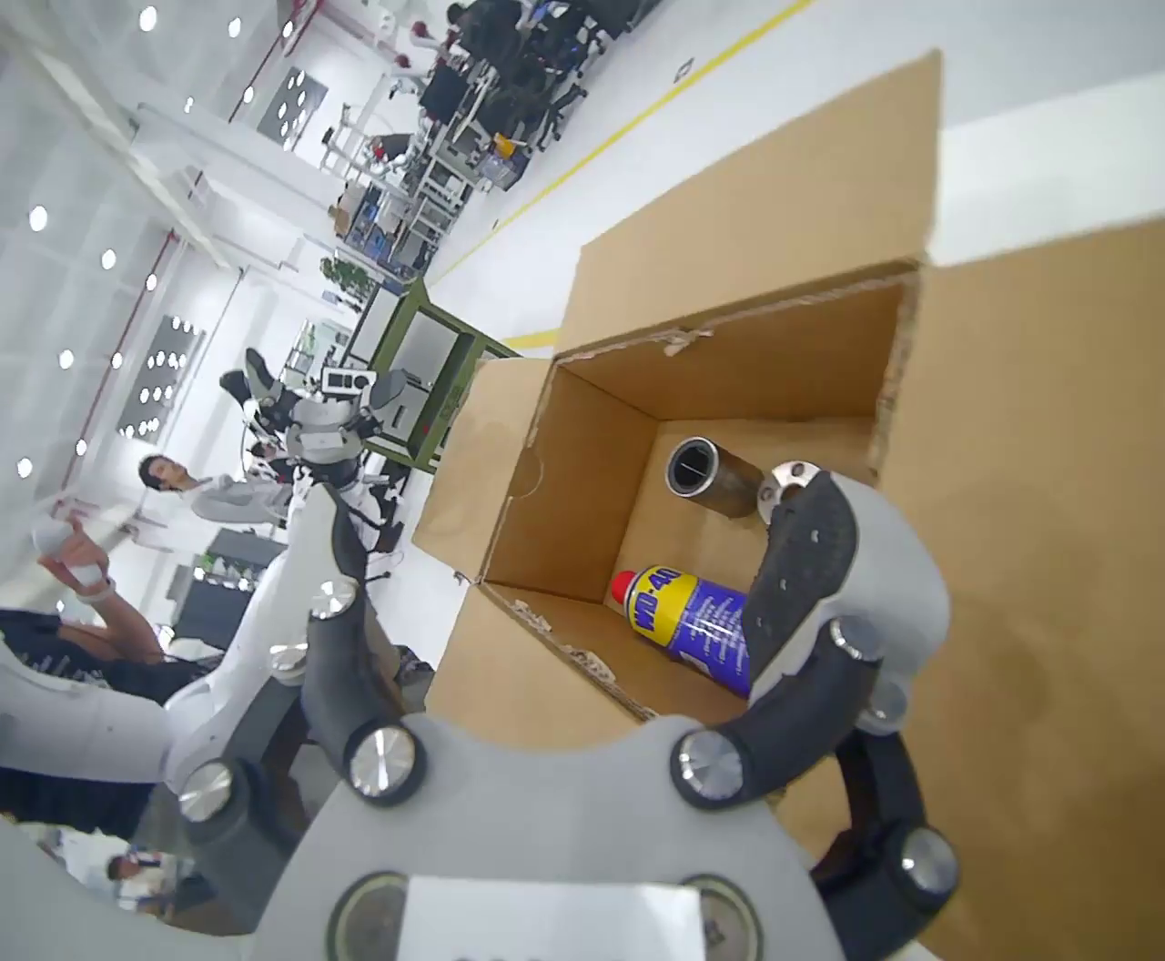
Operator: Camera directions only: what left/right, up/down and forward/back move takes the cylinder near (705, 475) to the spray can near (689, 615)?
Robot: Left 2.5 centimeters / down 10.1 centimeters / back 4.1 centimeters.
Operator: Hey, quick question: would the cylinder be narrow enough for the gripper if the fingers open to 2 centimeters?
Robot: No.
